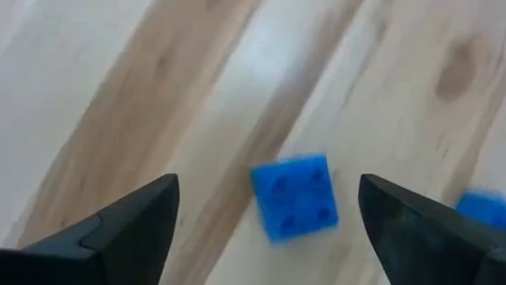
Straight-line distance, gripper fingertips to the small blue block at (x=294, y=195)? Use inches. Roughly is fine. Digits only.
1
